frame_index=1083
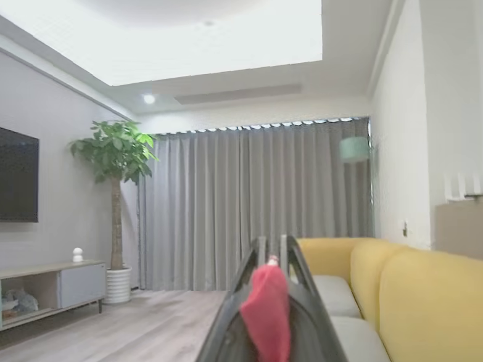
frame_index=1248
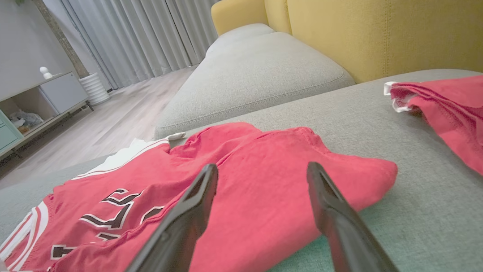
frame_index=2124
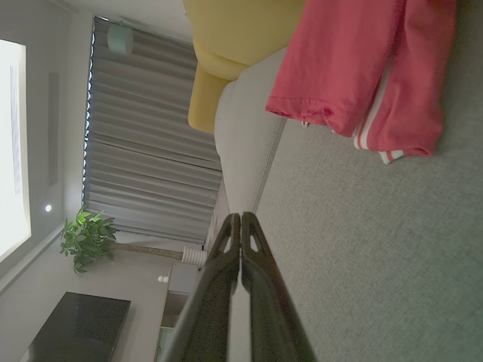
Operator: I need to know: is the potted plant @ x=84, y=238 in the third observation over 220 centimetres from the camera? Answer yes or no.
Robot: Yes
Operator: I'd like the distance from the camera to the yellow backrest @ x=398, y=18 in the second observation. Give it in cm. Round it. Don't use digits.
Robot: Forty-two centimetres
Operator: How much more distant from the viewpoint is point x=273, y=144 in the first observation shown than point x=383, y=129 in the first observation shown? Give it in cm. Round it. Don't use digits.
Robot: One hundred two centimetres
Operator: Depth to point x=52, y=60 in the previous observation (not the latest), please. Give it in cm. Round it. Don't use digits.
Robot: Two hundred eighty-two centimetres
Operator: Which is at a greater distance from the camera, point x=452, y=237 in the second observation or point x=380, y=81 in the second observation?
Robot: Point x=380, y=81 in the second observation
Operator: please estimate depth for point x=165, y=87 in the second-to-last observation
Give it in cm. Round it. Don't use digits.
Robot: Two hundred sixty-eight centimetres
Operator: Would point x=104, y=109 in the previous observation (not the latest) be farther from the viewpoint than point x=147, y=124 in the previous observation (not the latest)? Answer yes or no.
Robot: Yes
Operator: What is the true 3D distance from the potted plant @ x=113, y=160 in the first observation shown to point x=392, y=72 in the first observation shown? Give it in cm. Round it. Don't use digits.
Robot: Two hundred sixty-six centimetres
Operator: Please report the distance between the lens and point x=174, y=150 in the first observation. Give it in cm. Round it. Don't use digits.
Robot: Four hundred three centimetres
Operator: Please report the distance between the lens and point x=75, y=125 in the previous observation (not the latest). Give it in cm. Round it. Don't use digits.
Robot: Two hundred forty-four centimetres
